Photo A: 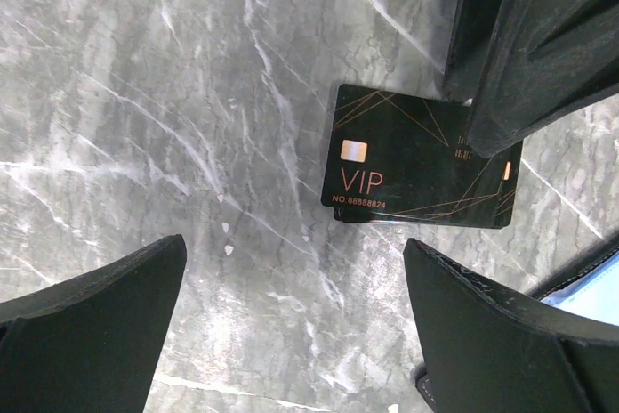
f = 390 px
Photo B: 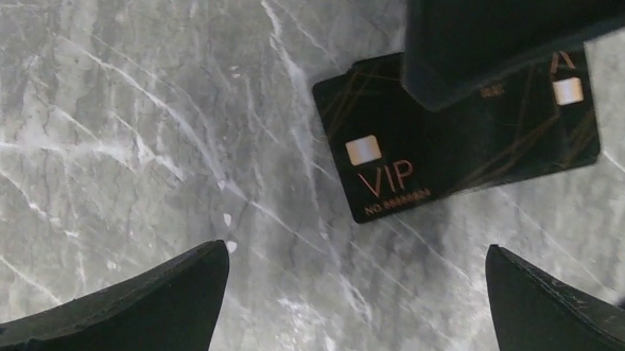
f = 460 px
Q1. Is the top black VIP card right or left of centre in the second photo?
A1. right

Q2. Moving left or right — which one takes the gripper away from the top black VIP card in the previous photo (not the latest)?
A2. left

